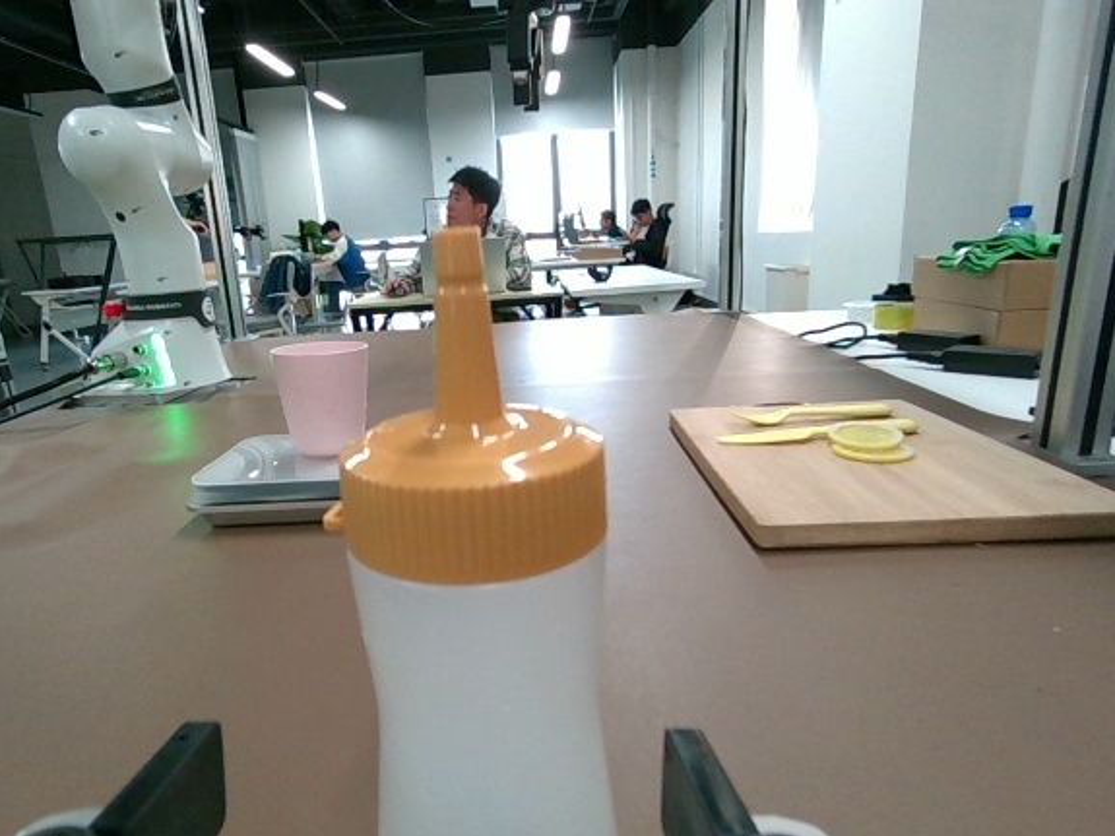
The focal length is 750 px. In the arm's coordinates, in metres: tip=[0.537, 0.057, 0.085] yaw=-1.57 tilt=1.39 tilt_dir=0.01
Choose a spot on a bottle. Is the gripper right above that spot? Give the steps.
Bottle: pixel (470, 514)
Where the gripper would land: (450, 742)
Error right in the image ≈ 0.010 m
Error up in the image ≈ -0.020 m, ignoring height (the point only appears above the landing spot because of the viewpoint)
Image right, in the arm's axes = (cos(yaw), sin(yaw)) = (cos(-1.57), sin(-1.57)) = (0.001, -1.000)
Image up, in the arm's axes = (-sin(yaw), cos(yaw)) = (1.000, 0.001)
Move = error right × image right + error up × image up = 0.010 × (0.001, -1.000) + (-0.020) × (1.000, 0.001) = (-0.020, -0.010) m
New position = tip + move = (0.537, 0.057) + (-0.020, -0.010) = (0.517, 0.047) m
Length of the move = √((-0.020)² + (-0.010)²) = 0.022 m
Lined up (within 0.02 m)? 0.022 ≥ 0.02, so no
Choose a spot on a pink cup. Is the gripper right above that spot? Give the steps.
Pink cup: pixel (324, 377)
Where the gripper would land: (450, 742)
Error right in the image ≈ -0.116 m
Error up in the image ≈ 0.425 m
Image right, in the arm's axes = (cos(yaw), sin(yaw)) = (cos(-1.57), sin(-1.57)) = (0.001, -1.000)
Image up, in the arm's axes = (-sin(yaw), cos(yaw)) = (1.000, 0.001)
Move = error right × image right + error up × image up = -0.116 × (0.001, -1.000) + 0.425 × (1.000, 0.001) = (0.425, 0.116) m
New position = tip + move = (0.537, 0.057) + (0.425, 0.116) = (0.962, 0.173) m
Length of the move = √(0.425² + 0.116²) = 0.441 m
Lined up (within 0.02 m)? 0.441 ≥ 0.02, so no
